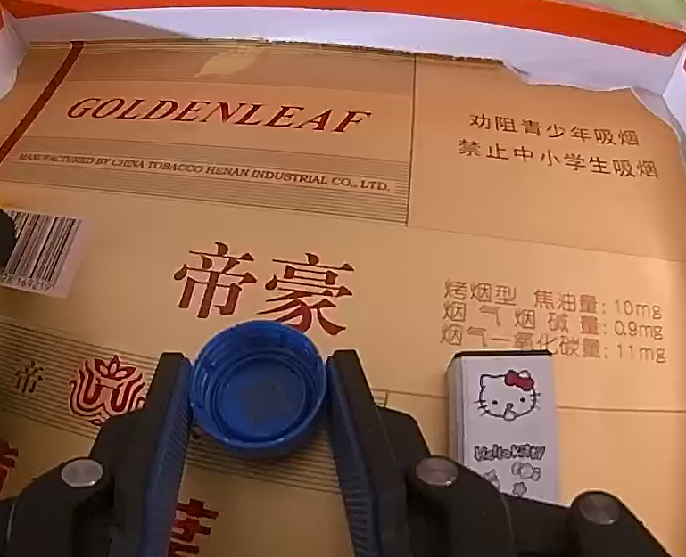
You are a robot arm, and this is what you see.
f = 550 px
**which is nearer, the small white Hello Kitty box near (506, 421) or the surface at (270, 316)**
Looks like the small white Hello Kitty box near (506, 421).

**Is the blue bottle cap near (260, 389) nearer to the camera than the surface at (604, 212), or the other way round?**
I'd say the blue bottle cap near (260, 389).

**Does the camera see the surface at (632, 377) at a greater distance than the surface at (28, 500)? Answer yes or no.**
Yes

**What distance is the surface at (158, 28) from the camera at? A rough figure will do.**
Maybe 20cm.

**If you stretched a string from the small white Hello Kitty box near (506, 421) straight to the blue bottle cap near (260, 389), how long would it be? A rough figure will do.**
Around 6cm.

